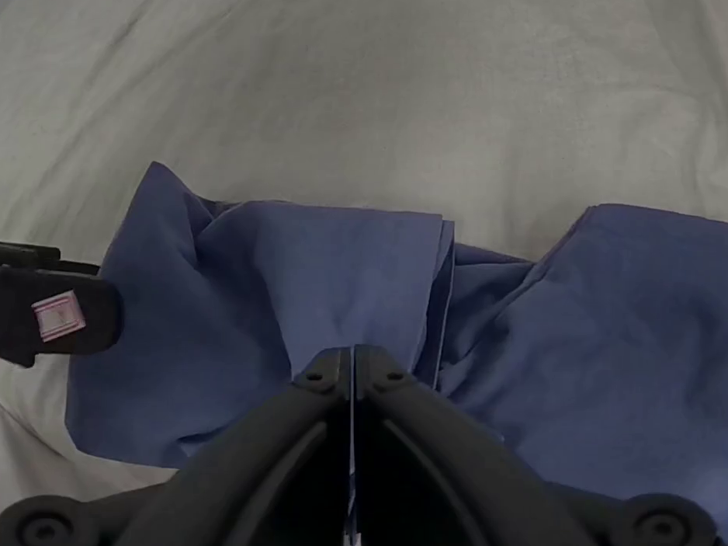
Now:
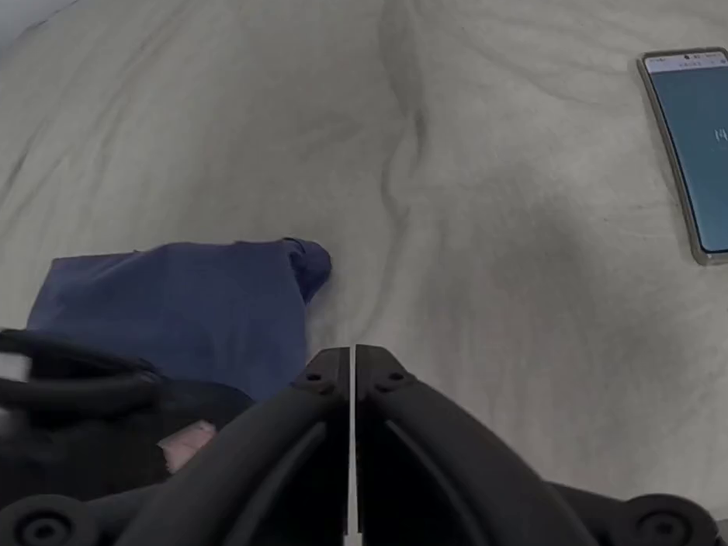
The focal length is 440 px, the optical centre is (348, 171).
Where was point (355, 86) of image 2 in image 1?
[637, 45]
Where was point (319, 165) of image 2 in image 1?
[611, 126]
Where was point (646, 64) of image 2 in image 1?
out of view
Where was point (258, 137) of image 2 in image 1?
[522, 68]
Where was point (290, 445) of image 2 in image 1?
on the gripper
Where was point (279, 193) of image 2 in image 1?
[565, 148]
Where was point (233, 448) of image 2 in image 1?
on the gripper
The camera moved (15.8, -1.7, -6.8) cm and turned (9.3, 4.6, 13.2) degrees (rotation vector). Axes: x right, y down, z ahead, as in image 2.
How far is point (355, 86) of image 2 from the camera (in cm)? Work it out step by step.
Match in image 1: (637, 45)
Lens distortion: too large to triangulate
Estimated depth ≈ 36.1 cm
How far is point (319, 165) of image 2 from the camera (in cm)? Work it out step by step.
Match in image 1: (611, 126)
Lens distortion: too large to triangulate
Estimated depth ≈ 32.3 cm
